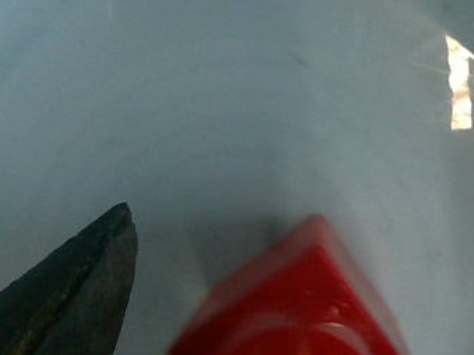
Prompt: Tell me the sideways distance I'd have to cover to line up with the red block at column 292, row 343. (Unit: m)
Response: 0.013m to the left, roughly.

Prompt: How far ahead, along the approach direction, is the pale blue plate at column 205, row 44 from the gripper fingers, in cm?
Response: Estimated 4.6cm.

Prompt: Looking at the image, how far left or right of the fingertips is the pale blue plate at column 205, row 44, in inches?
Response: Maybe 1.5in to the left.

